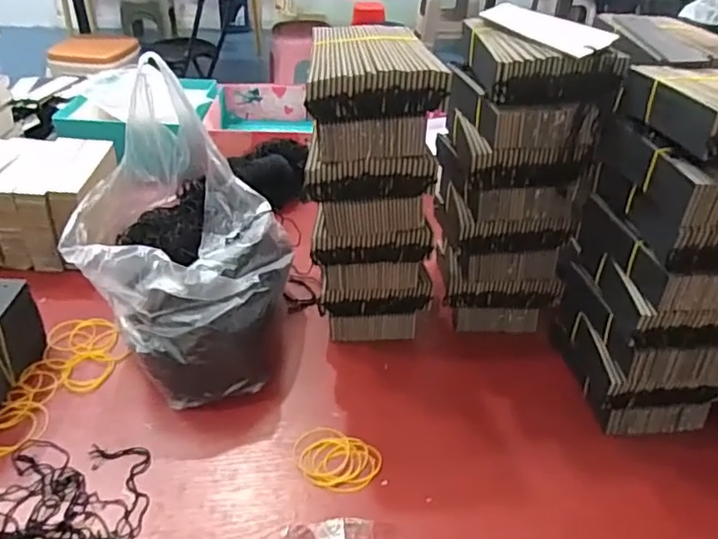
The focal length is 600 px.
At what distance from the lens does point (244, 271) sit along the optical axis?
553 millimetres

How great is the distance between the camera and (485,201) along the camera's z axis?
0.54 meters

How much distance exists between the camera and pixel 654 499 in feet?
1.57

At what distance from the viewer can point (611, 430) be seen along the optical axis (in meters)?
0.53

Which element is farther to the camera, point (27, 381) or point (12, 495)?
point (27, 381)

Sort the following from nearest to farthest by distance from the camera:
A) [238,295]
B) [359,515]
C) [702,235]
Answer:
[702,235] < [359,515] < [238,295]

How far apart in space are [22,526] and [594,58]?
1.891ft

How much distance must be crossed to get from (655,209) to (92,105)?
84.3 cm

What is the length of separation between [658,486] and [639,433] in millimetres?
54

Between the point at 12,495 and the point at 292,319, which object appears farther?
the point at 292,319

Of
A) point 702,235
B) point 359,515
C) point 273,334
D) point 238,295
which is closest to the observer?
point 702,235

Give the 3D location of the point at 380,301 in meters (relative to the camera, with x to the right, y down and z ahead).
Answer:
(0.022, 0.032, 0.601)

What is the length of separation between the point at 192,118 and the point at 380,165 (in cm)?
22.5

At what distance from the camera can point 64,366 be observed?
22.95 inches

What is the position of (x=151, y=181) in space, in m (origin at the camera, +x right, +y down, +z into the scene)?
(-0.215, -0.091, 0.620)

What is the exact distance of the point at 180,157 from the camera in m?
0.65

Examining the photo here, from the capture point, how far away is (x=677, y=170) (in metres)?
0.41

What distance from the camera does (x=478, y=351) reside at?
24.45 inches

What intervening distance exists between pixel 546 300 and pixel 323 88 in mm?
327

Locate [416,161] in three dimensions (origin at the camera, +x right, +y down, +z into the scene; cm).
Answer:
(4.8, -9.0, 49.6)

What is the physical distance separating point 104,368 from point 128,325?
2.88 inches

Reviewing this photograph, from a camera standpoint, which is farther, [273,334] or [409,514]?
[273,334]

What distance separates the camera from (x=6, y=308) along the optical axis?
0.54 m
